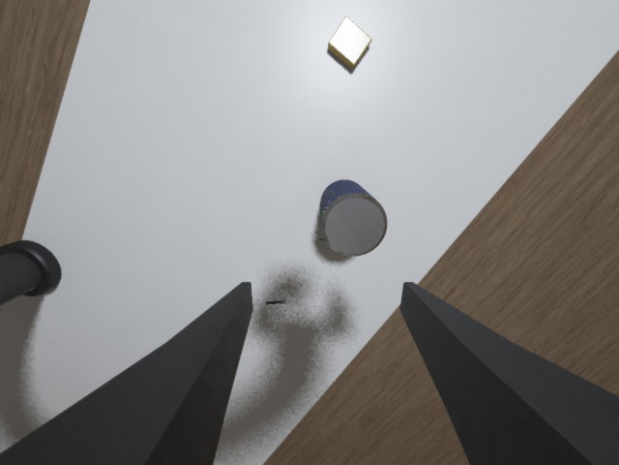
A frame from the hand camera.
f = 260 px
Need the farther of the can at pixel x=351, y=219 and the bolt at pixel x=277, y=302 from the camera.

bolt

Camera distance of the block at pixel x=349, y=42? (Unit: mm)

300

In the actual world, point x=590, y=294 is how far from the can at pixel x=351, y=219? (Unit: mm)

1861

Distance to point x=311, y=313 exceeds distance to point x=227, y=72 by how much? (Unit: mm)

103

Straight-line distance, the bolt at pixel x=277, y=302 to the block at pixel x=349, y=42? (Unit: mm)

365

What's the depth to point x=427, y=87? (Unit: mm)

327

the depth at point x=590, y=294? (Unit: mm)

1384

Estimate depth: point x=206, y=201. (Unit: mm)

381

